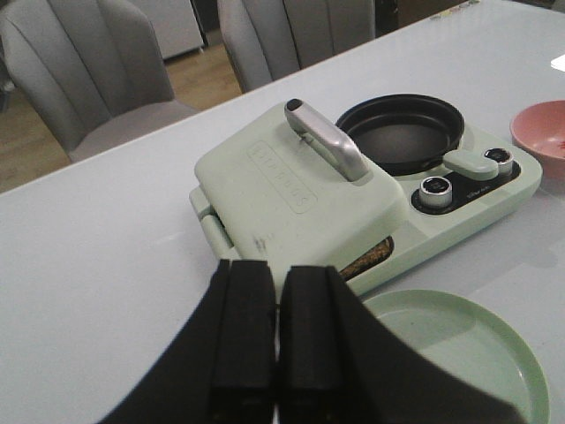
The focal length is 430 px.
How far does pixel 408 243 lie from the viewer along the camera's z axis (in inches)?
17.36

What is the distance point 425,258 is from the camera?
1.505 ft

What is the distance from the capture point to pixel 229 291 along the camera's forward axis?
99 mm

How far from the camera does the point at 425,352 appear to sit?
16.05 inches

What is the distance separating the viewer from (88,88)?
1596 mm

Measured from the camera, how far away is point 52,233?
26.70 inches

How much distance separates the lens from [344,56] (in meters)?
0.957

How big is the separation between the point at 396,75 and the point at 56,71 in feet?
3.960

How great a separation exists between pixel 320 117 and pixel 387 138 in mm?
177

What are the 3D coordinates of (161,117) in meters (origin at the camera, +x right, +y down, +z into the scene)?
(-0.449, -0.279, 1.607)

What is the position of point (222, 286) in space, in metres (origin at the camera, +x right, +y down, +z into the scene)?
(-0.014, 0.022, 0.100)

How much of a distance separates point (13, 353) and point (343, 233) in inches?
16.45

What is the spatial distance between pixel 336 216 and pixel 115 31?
1433 millimetres

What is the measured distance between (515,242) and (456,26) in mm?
642

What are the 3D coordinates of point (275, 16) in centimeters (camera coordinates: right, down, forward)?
(-2.3, -54.6, 134.9)

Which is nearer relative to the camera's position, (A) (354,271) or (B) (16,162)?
(A) (354,271)

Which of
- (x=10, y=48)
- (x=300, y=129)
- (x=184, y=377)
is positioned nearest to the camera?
(x=184, y=377)

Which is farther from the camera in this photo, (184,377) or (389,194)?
(389,194)

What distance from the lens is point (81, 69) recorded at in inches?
61.71

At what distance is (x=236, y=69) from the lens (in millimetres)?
1282

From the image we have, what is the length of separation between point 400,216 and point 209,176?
0.240m

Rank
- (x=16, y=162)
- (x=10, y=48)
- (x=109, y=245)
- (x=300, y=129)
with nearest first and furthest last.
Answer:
(x=300, y=129) < (x=109, y=245) < (x=10, y=48) < (x=16, y=162)

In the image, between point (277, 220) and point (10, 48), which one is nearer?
point (277, 220)
